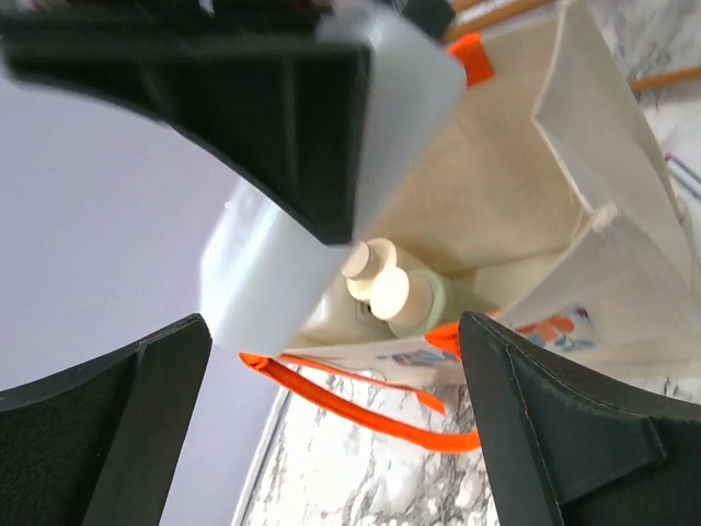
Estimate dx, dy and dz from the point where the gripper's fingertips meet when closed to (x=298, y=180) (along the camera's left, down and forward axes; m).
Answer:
(0.013, -0.050, 0.006)

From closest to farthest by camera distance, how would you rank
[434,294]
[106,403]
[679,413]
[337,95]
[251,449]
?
[679,413] → [106,403] → [337,95] → [434,294] → [251,449]

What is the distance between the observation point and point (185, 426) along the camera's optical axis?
128mm

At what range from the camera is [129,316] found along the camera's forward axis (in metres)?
0.561

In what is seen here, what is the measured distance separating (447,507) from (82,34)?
47.6 cm

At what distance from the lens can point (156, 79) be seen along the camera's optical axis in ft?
0.398

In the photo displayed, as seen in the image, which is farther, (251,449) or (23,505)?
(251,449)

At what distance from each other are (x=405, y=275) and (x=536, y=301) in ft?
0.554

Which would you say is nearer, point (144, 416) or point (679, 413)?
point (679, 413)

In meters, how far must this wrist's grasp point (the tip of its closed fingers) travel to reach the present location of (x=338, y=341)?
0.308

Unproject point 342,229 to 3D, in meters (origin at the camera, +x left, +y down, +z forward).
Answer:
(0.005, -0.016, 0.175)

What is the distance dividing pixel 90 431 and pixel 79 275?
521 mm

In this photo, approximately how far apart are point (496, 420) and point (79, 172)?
552mm

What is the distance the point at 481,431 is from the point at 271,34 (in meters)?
0.138

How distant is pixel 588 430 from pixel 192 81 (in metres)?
0.132

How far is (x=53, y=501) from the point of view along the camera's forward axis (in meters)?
0.071

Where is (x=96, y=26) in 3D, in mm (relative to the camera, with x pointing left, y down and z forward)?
(70, -66, 116)

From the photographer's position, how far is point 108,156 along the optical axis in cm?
51.7

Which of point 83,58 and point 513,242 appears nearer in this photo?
point 83,58

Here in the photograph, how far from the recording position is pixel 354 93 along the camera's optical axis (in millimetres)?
137

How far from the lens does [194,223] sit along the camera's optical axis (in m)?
0.592

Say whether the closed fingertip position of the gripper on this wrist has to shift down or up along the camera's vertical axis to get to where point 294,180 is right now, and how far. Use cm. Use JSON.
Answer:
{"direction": "up", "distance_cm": 5.0}

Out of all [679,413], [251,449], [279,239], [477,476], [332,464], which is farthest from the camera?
[251,449]

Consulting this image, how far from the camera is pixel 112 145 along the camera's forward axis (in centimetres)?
51.6

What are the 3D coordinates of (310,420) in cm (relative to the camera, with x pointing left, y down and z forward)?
(6.6, 22.5, 63.8)

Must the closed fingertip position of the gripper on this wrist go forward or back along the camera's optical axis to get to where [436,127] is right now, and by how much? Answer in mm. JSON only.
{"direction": "forward", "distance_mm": 25}

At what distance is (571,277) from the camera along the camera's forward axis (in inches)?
7.89
